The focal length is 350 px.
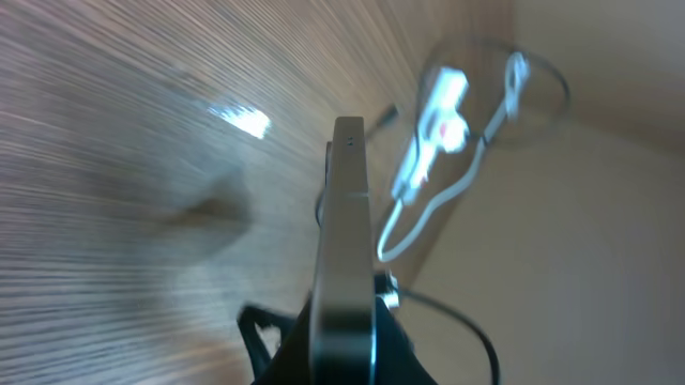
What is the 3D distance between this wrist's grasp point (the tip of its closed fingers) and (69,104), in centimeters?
17.6

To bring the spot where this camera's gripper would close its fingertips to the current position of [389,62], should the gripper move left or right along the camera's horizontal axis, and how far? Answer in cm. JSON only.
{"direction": "right", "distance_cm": 5.1}

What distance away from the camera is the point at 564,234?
81.5 cm

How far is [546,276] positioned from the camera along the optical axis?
812mm

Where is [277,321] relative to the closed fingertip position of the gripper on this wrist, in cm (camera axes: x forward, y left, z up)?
(16.1, 4.8, -6.1)

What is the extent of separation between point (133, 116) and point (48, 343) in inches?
6.21

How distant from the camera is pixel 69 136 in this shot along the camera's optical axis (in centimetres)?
17.8

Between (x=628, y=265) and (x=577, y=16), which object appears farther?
(x=628, y=265)

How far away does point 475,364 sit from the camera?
839mm

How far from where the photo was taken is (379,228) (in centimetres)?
57.5

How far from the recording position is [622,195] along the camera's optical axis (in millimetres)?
786

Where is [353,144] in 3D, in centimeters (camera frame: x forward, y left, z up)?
(11.1, -0.3, 1.5)

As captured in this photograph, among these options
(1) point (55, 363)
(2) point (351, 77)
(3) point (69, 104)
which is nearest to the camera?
(3) point (69, 104)

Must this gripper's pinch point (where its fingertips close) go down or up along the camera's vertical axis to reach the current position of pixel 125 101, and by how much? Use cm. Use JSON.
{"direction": "up", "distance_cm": 8.5}

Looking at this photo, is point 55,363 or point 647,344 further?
point 647,344

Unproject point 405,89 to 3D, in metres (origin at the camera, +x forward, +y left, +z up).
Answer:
(0.435, -0.077, 0.130)

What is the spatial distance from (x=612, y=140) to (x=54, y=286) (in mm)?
1038

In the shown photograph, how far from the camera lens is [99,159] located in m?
0.194

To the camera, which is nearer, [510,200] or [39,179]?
[39,179]

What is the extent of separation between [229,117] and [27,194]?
122mm

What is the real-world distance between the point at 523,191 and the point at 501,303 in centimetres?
28.2

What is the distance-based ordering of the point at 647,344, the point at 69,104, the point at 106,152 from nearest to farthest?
the point at 69,104
the point at 106,152
the point at 647,344

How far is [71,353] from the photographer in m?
0.235

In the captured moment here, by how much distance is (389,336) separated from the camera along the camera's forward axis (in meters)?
0.070

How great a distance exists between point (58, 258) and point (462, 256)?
2.808 ft

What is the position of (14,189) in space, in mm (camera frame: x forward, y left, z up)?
(171, 163, 2)

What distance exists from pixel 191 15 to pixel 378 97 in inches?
9.25
